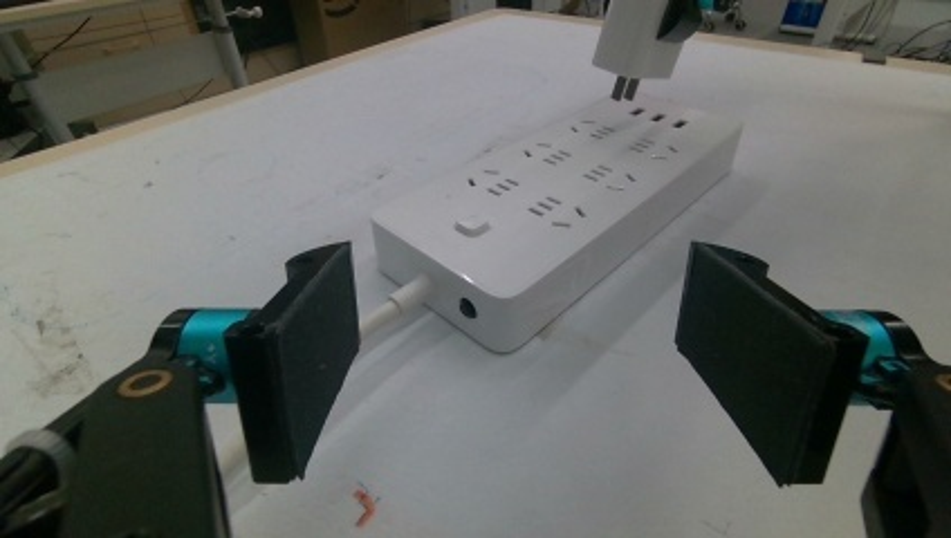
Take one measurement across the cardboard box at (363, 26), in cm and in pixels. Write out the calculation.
Real span ~ 55.7 cm
Opposite edges: (297, 32), (404, 23)
Span in pixels = sqrt((404 - 297)**2 + (32 - 23)**2) = 107 px
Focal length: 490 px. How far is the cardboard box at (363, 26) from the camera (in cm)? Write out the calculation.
Distance = focal length * real span / span in pixels = 490 * 55.7 / 107 = 255.1 cm
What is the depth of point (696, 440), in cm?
16.0
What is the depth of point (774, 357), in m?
0.08
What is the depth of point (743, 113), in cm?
37.3
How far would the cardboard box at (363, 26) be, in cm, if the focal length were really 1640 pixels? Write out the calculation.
Distance = focal length * real span / span in pixels = 1640 * 55.7 / 107 = 853.7 cm
